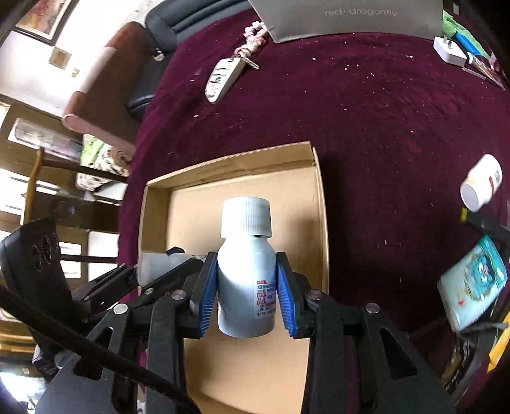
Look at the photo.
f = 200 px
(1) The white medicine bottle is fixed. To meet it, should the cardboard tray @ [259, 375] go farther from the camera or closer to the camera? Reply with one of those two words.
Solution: closer
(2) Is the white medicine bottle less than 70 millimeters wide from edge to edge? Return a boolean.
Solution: true
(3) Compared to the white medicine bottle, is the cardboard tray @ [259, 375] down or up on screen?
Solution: down
